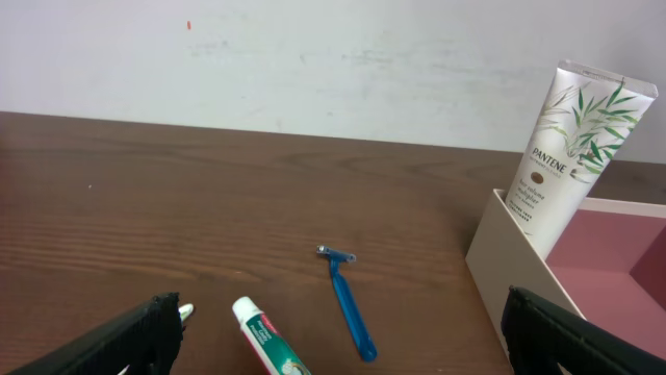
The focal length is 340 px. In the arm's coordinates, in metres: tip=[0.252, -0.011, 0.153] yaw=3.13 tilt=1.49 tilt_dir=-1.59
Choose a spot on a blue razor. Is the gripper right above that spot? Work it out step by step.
Blue razor: pixel (338, 256)
Spot straight below the gripper: below the image
Gap right in the image ≈ 0.024 m
Gap up in the image ≈ 0.200 m
Image right, in the arm's axes = (cos(yaw), sin(yaw)) = (cos(3.13), sin(3.13)) = (-1.000, 0.012)
Image up, in the arm's axes = (-sin(yaw), cos(yaw)) = (-0.012, -1.000)
Move = gap right · image right + gap up · image up = 0.024 · (-1.000, 0.012) + 0.200 · (-0.012, -1.000) = (-0.026, -0.200) m
Target = tip + move = (0.252, -0.011) + (-0.026, -0.200) = (0.226, -0.211) m
Length of the move = √((-0.026)² + (-0.200)²) = 0.202 m
Lined up (within 0.02 m)? 0.202 ≥ 0.02, so no
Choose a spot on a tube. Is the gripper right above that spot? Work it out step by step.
Tube: pixel (597, 102)
Spot straight below the gripper: below the image
Gap right in the image ≈ 0.179 m
Gap up in the image ≈ 0.166 m
Image right, in the arm's axes = (cos(yaw), sin(yaw)) = (cos(3.13), sin(3.13)) = (-1.000, 0.012)
Image up, in the arm's axes = (-sin(yaw), cos(yaw)) = (-0.012, -1.000)
Move = gap right · image right + gap up · image up = 0.179 · (-1.000, 0.012) + 0.166 · (-0.012, -1.000) = (-0.181, -0.164) m
Target = tip + move = (0.252, -0.011) + (-0.181, -0.164) = (0.071, -0.175) m
Length of the move = √((-0.181)² + (-0.164)²) = 0.244 m
Lined up (within 0.02 m)? 0.244 ≥ 0.02, so no
